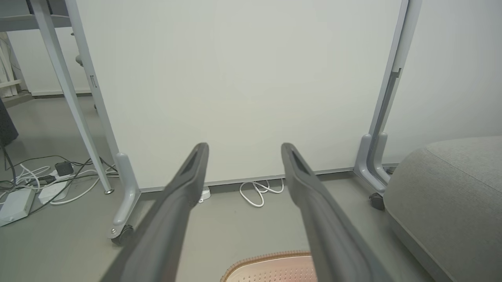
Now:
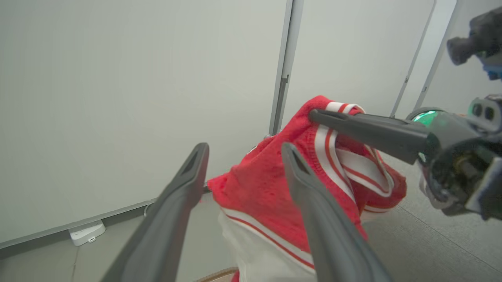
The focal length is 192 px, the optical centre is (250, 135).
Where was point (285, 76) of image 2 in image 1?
[396, 70]
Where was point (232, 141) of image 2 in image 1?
[327, 136]
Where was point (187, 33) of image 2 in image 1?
[298, 29]
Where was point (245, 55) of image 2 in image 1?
[352, 47]
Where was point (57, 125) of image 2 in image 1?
[193, 105]
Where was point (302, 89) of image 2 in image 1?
[416, 86]
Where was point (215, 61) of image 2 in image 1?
[321, 54]
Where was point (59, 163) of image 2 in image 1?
[190, 134]
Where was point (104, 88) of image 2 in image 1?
[228, 78]
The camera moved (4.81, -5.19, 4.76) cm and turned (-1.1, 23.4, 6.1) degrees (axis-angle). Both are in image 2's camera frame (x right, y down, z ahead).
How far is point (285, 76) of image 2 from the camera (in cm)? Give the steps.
Same point in image 1: (396, 70)
Lens distortion: small
Without the rotation = (396, 70) rotated by (1.1, -23.4, -6.1) degrees = (292, 69)
Shift in x = 292 - 285 = 7 px, too small to triangulate
Estimated depth ~ 79.3 cm
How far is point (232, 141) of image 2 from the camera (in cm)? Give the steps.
Same point in image 1: (327, 136)
Lens distortion: small
Without the rotation = (327, 136) rotated by (1.1, -23.4, -6.1) degrees = (244, 129)
Shift in x = 244 - 232 = 12 px
Pixels from centre = 244 - 250 = -6 px
Depth = (focal length * move right - pixels from centre * move ahead) / shift = (192 * 4.81 - (-6) * 4.76) / 12 = (923.52 - (-28.56)) / 12 = 952.08 / 12 = 79.3 cm
